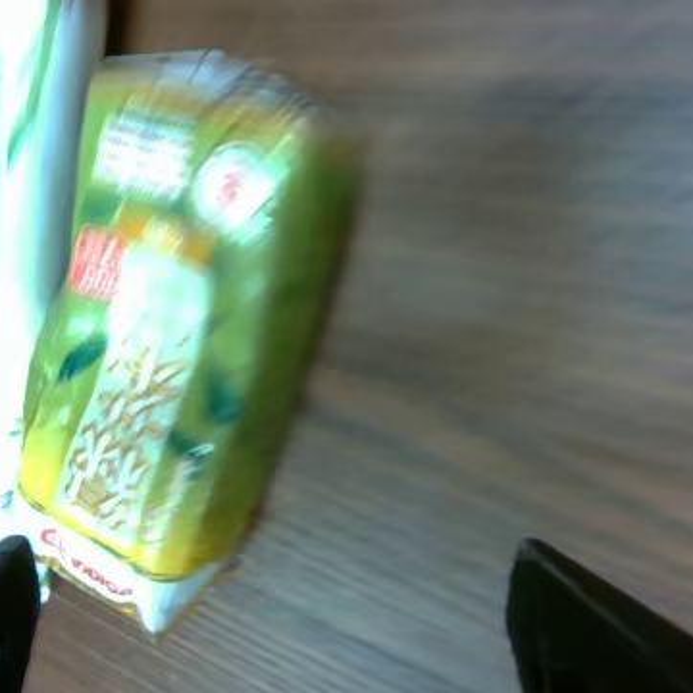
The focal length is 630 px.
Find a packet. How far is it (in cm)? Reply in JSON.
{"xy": [218, 174], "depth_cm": 13.0}
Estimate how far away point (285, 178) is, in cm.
13.1
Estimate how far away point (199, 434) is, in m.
0.146
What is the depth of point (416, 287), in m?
0.158
